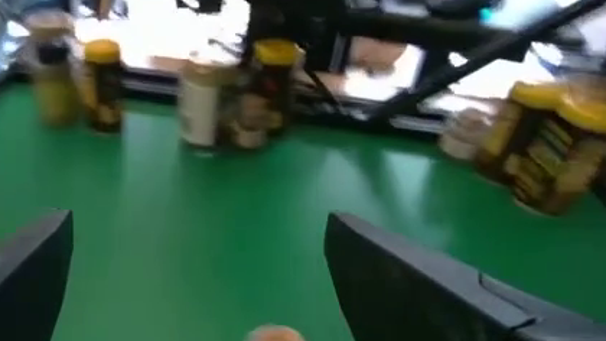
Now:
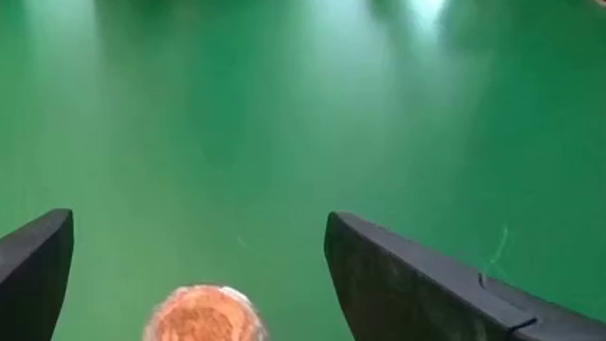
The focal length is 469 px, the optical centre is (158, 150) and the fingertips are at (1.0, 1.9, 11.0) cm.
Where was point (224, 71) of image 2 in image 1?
[269, 216]
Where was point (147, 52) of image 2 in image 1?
[211, 196]
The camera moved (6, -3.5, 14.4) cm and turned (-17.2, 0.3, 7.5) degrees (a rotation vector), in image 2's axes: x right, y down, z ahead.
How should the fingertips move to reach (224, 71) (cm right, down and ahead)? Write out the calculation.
Same point in image 1: (269, 216)
Lens distortion: small
Corrected for the turn = (269, 216) rotated by (17.2, -0.3, -7.5) degrees = (266, 59)
Shift in x = 266 - 224 = 42 px
Pixels from centre = 266 - 158 = 108 px
Depth = (focal length × move right - pixels from centre × move ahead) / shift = (469 × 6 - 108 × 14.4) / 42 = (2814 - 1555.2) / 42 = 1258.8 / 42 = 30.0 cm
Right of the camera = (x - centre x) × depth / focal length = (224 - 158) × 30.0 / 469 = 4.2 cm
Down from the camera = (y - centre y) × depth / focal length = (71 - 150) × 30.0 / 469 = -5.1 cm
From the fingertips = (right, down, depth) - fingertips = (4.2, -5.1, 30.0) - (1.0, 1.9, 11.0) = (3.2, -7.0, 19.0) cm
Would closing now pinch that exact spot? no
